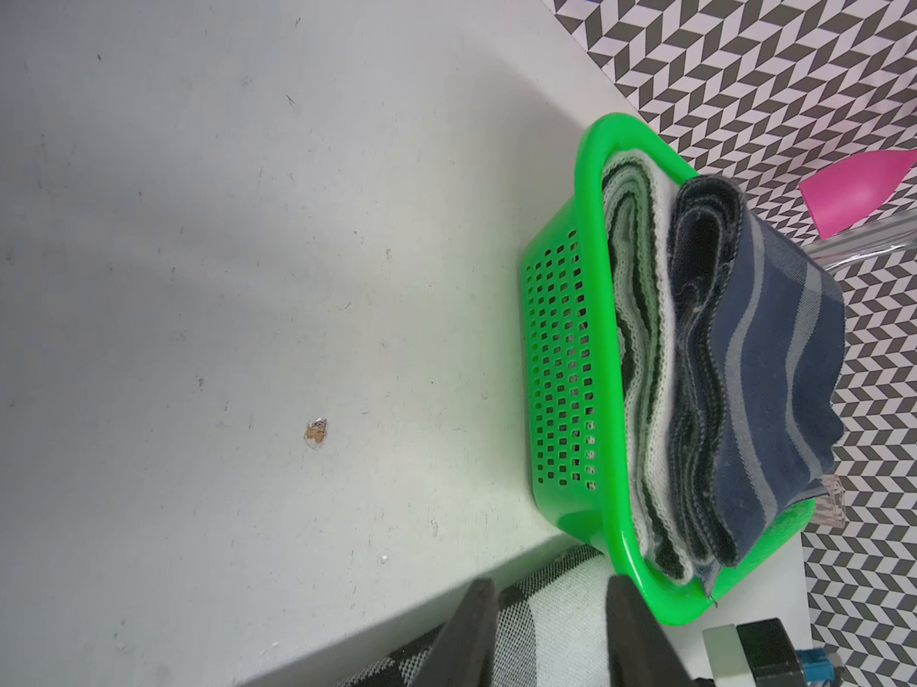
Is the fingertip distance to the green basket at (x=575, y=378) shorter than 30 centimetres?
yes

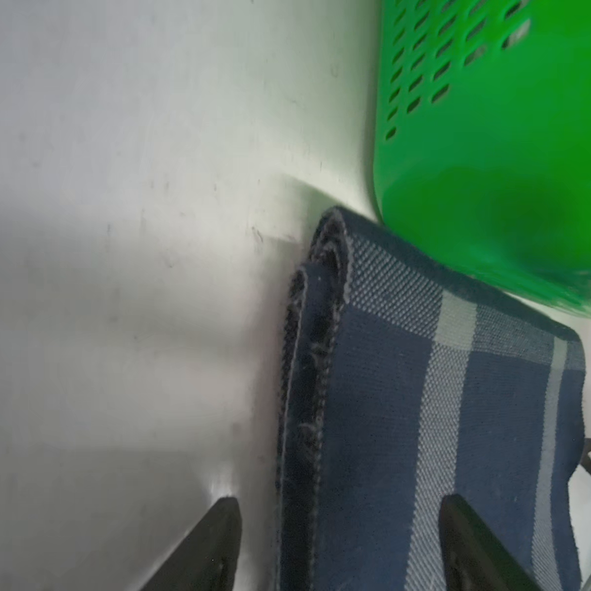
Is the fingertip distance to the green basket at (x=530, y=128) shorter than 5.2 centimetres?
no

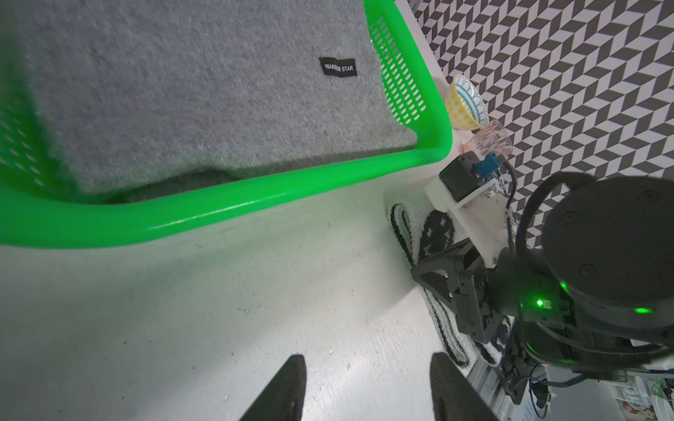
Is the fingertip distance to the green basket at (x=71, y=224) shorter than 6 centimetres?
no

